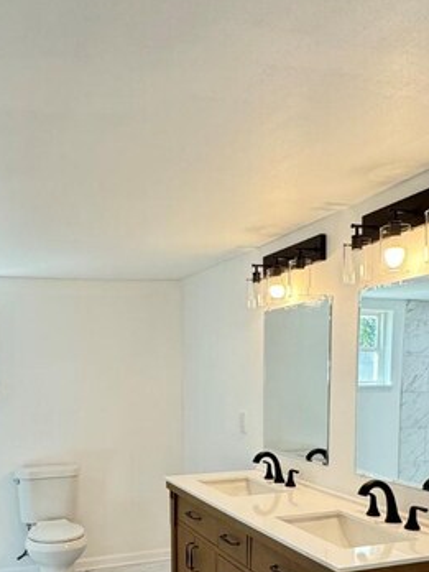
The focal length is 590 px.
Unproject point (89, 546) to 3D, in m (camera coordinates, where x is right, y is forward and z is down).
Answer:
(-0.92, 3.97, 1.91)

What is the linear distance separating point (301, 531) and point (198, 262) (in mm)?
2151

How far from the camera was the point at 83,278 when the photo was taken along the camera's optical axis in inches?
167

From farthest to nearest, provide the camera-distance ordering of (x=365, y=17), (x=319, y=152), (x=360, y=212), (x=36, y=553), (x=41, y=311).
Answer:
(x=41, y=311) > (x=36, y=553) > (x=360, y=212) > (x=319, y=152) > (x=365, y=17)

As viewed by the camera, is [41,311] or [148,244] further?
[41,311]

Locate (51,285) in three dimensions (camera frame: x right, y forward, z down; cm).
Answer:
(-115, 417, 3)

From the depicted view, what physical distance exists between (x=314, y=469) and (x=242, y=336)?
1.05m

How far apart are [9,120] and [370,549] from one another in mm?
1682

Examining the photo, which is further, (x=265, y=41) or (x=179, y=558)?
(x=179, y=558)

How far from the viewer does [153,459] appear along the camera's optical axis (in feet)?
14.0

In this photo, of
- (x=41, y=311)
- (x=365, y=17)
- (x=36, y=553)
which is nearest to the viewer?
(x=365, y=17)

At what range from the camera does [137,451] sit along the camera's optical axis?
422cm

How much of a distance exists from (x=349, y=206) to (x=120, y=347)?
2.13 metres

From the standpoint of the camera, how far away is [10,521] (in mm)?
3784

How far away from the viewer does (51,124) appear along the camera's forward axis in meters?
1.81

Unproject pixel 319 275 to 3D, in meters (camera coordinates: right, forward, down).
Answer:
(0.48, 2.92, -0.01)

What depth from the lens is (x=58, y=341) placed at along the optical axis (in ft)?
13.5

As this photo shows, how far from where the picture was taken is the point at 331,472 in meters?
2.64

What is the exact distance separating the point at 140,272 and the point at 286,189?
72.3 inches

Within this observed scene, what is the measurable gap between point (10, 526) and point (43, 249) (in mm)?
1974

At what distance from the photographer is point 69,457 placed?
4.03m

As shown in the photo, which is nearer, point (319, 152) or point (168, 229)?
point (319, 152)

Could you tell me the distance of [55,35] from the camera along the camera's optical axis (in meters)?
1.39
